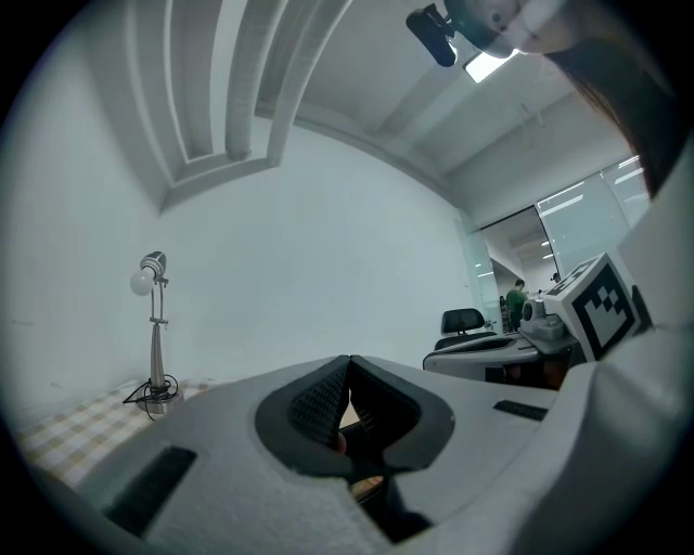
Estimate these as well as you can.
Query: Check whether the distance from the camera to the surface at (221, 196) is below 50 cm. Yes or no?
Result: No.
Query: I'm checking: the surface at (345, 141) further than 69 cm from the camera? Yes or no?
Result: Yes.
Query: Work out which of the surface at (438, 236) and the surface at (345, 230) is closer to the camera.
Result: surface at (345, 230)
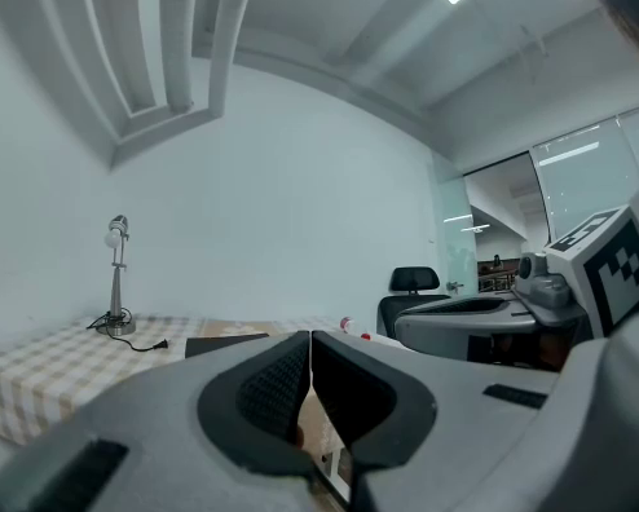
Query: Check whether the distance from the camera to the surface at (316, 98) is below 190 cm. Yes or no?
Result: Yes.
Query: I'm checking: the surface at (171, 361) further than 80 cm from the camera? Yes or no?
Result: No.
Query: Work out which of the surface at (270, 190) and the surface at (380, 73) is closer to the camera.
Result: surface at (270, 190)
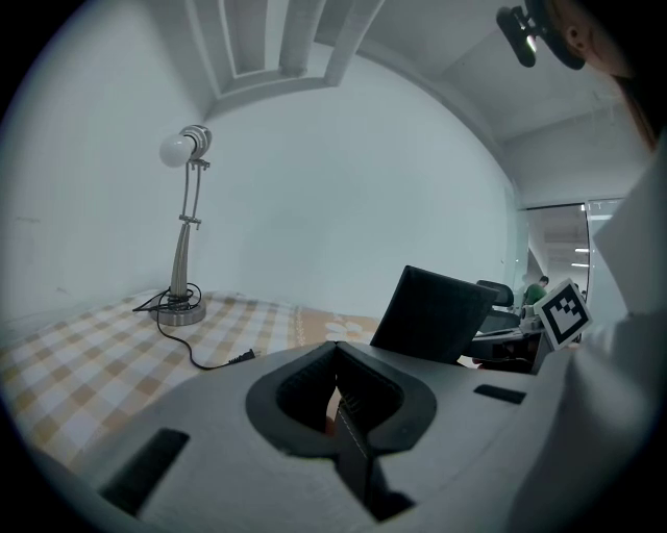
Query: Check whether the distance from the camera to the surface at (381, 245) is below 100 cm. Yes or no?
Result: Yes.
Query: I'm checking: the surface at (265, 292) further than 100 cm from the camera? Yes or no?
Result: No.
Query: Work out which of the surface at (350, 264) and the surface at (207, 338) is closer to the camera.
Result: surface at (207, 338)
